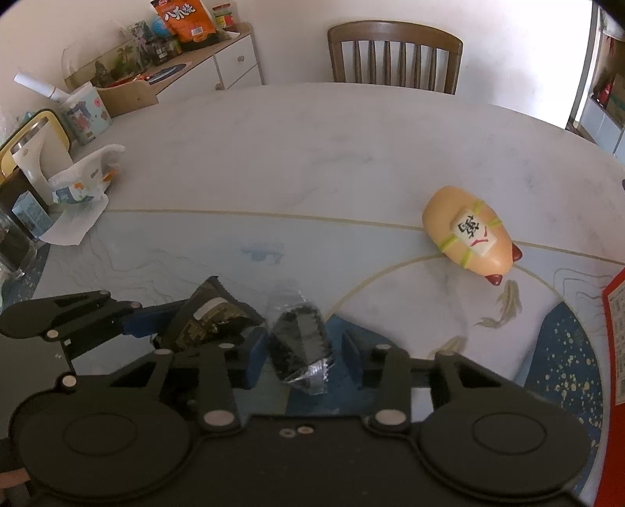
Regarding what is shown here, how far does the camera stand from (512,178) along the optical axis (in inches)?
9.68

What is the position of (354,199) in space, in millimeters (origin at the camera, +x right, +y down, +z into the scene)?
(44, -58, 249)

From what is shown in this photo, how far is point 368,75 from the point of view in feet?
2.859

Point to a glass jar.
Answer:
(12,249)

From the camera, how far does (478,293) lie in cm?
18.4

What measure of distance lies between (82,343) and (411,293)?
212 millimetres

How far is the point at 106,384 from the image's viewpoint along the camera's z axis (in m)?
0.060

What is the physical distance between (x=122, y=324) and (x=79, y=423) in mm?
120

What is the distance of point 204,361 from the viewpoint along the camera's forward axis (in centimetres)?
8.0

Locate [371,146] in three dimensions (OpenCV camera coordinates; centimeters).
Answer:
(7.2, -12.9, 29.1)

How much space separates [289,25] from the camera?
2.557 feet

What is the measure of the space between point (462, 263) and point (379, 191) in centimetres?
10.5

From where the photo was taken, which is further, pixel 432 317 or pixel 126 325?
pixel 432 317

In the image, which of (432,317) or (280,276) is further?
(280,276)

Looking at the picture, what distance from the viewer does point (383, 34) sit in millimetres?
711

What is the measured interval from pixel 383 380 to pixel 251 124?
0.369 metres

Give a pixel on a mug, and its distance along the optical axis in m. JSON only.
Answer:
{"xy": [84, 113], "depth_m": 0.420}

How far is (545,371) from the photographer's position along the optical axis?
0.141 metres

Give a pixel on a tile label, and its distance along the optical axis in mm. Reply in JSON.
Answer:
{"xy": [466, 233], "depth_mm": 165}

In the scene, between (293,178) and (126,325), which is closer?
(126,325)
